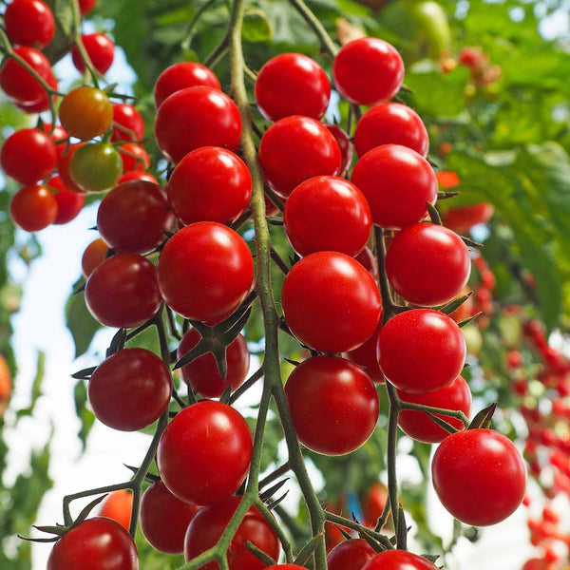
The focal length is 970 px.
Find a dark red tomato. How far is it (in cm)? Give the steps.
Position in the image: (205, 452)
Edge pixels: (185, 500), (225, 404)
Size in pixels = sqrt((225 - 185)^2 + (500 - 404)^2) = 104 px
True size ≈ 2.8 cm
Depth = focal length * true size / size in pixels = 970 * 2.8 / 104 = 26.1 cm
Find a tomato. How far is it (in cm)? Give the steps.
Position in the image: (205, 271)
Edge pixels: (183, 315), (226, 227)
Size in pixels = sqrt((226 - 183)^2 + (315 - 227)^2) = 98 px
True size ≈ 2.9 cm
Depth = focal length * true size / size in pixels = 970 * 2.9 / 98 = 28.7 cm
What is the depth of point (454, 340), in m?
0.29
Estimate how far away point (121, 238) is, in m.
0.34
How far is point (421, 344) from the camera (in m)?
0.28
